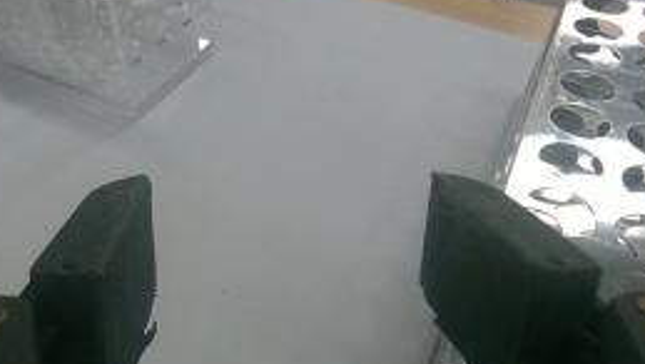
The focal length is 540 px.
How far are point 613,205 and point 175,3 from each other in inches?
9.97

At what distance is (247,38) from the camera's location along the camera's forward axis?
1.168ft

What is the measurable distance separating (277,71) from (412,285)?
16.4 centimetres

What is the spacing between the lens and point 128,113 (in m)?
0.29

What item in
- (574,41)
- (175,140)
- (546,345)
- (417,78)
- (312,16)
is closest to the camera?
(546,345)

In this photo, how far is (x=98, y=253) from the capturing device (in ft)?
0.24

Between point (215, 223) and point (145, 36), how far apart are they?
0.11m

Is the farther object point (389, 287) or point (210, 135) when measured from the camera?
point (210, 135)

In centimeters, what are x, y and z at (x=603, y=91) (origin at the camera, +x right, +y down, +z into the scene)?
(9.9, -3.2, 20.9)

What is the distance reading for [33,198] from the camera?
0.24m

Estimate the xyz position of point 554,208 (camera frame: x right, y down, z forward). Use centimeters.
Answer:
(6.5, 0.8, 16.3)

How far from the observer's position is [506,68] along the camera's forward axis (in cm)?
35.4

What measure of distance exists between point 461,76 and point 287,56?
0.11 meters

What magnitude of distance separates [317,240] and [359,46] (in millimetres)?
167

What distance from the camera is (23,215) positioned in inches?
9.09

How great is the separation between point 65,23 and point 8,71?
0.245 ft

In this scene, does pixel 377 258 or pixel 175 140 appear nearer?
pixel 377 258

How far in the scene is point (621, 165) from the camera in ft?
0.59

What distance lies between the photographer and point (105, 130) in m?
0.28

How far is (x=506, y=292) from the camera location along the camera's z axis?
81 millimetres

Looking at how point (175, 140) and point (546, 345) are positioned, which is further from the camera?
point (175, 140)

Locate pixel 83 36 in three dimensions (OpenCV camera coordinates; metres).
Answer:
(-0.121, -0.074, 0.265)

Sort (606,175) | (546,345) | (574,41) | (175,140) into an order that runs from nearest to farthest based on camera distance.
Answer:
1. (546,345)
2. (606,175)
3. (574,41)
4. (175,140)
